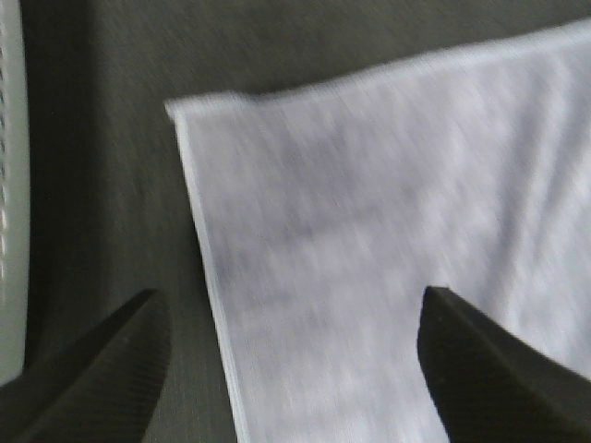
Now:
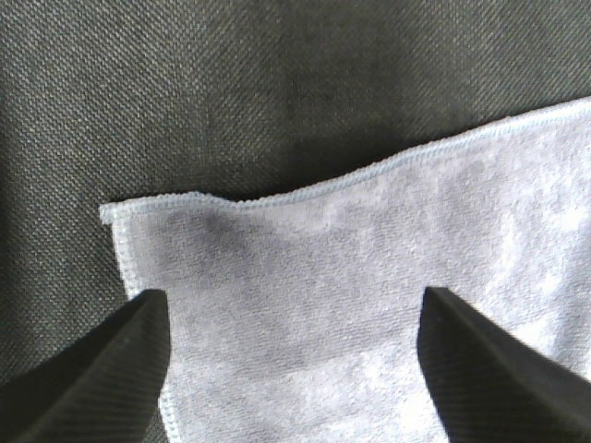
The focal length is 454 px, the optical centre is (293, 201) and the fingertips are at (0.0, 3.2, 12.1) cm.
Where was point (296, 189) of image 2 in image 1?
[303, 90]
